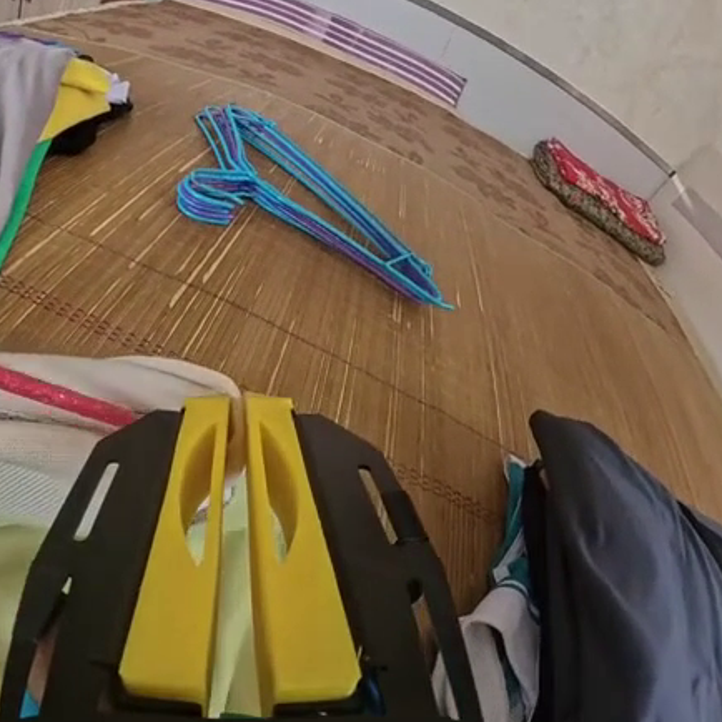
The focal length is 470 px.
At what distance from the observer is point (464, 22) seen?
1765mm

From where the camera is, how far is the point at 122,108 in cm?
63.4

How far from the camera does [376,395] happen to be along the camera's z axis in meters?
0.479

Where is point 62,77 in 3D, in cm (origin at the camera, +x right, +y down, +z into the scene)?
(-35.8, -38.3, 45.9)

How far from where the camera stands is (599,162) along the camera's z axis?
208.7cm

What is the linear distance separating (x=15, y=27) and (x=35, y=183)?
1.000 metres

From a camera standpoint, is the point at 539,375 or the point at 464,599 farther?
the point at 539,375

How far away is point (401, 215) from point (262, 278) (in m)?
0.421

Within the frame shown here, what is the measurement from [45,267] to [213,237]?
206mm

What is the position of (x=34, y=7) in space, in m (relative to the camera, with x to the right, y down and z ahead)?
(-1.225, -1.541, 1.303)

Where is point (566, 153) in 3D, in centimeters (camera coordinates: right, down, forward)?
(94.9, -91.4, 193.5)

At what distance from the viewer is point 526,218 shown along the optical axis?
1305 millimetres

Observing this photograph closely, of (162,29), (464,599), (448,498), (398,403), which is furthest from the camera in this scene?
(162,29)

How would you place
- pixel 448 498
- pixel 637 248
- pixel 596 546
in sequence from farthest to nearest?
pixel 637 248 > pixel 448 498 > pixel 596 546

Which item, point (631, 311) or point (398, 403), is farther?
point (631, 311)

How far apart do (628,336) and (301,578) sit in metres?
1.227

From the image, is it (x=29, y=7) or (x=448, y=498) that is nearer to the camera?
(x=448, y=498)

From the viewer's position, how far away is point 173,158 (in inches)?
24.42

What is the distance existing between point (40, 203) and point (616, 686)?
675 mm

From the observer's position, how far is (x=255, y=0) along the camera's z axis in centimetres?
170.5

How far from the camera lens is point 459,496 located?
1.463 ft

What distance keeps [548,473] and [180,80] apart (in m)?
1.042

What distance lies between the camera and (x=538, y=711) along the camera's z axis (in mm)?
276
